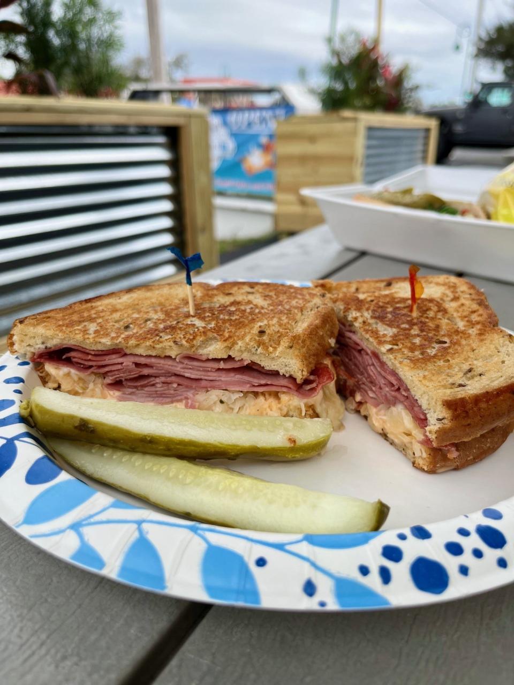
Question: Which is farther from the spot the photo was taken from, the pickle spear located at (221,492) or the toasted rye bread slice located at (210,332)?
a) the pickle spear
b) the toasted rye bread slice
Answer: b

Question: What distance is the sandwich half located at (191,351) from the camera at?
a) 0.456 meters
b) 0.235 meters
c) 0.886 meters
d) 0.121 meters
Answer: b

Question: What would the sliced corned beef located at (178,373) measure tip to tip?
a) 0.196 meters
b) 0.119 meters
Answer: b

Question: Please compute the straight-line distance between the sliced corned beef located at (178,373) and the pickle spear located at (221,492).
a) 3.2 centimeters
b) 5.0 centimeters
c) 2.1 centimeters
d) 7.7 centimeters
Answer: d

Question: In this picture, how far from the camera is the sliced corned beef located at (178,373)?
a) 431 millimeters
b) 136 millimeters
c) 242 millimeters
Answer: c

